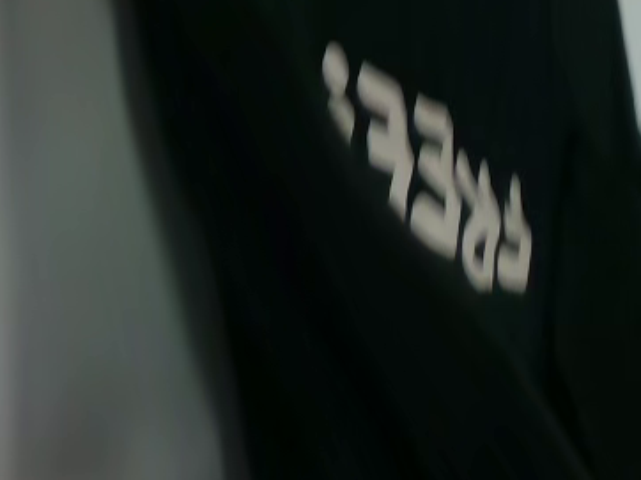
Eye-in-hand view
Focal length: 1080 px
What distance separates the spot at (128, 39) from the camera?
1) 2.6 inches 2) 5.0 inches 3) 18.4 inches 4) 9.6 inches
Answer:
4
Could you tell me how far apart the spot at (139, 211) and the spot at (45, 121) really are?
1) 1.3 inches 2) 0.8 inches
Answer:
1
I'd like the distance from the camera to the spot at (54, 149).
1) 8.7 inches 2) 18.7 inches
Answer:
1
Estimate the distance from the camera to the spot at (139, 211).
1) 9.5 inches 2) 6.0 inches 3) 3.7 inches 4) 15.1 inches
Answer:
1
Checking: how far is the spot at (25, 335) from my camera right now?
1) 2.9 inches 2) 13.6 inches 3) 8.2 inches 4) 4.9 inches
Answer:
3
Is the separation between the spot at (45, 121) and the camera under 5 inches?
1) No 2) Yes
Answer:
1
Measure how far the spot at (128, 39) and the spot at (25, 335) are from each other.
1) 1.4 inches 2) 2.9 inches
Answer:
2
Distance between the spot at (112, 254) and the spot at (126, 346) please
Answer:
0.8 inches
